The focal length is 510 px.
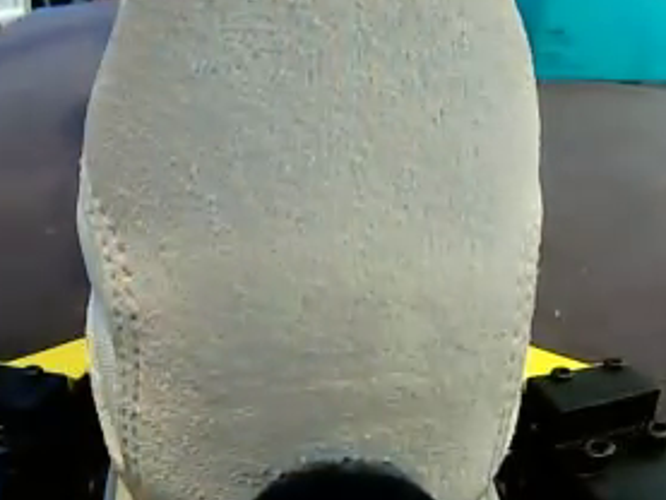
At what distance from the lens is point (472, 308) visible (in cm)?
6.5

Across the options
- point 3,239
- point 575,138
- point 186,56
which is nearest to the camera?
point 186,56

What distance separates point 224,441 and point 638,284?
0.19 m

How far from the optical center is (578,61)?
40.3 centimetres

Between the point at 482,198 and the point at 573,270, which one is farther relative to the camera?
the point at 573,270

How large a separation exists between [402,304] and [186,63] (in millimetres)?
39

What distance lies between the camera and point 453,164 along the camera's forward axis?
6.1cm

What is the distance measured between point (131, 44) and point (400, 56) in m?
0.03

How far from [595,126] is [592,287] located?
195 mm

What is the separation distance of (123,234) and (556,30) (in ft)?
1.42

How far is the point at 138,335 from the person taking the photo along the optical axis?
0.06m

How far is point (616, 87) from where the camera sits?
40.8 centimetres

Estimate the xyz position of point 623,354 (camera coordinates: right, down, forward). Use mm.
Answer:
(102, 41, 156)

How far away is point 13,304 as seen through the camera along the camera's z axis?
0.536 ft

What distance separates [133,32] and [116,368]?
45mm

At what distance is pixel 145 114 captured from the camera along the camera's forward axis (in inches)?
2.27

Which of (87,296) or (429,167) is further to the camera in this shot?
(87,296)

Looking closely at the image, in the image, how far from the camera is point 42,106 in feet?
1.08

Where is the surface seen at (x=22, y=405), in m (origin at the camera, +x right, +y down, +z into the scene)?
(-0.049, 0.028, 0.069)

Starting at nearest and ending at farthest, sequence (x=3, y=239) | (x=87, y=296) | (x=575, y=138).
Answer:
(x=87, y=296) → (x=3, y=239) → (x=575, y=138)

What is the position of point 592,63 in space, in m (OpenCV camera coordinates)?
(0.248, -0.163, 0.408)

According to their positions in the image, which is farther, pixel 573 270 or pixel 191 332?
pixel 573 270

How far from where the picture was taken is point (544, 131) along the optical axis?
317 millimetres
